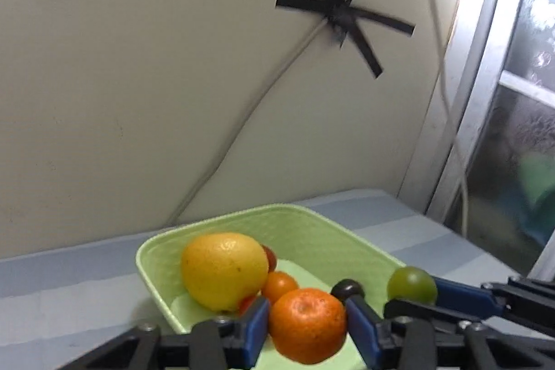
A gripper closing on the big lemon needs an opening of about 6.4 cm.
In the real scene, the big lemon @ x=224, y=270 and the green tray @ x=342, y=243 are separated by 12.0 cm, point to point.
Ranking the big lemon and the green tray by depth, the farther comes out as the green tray.
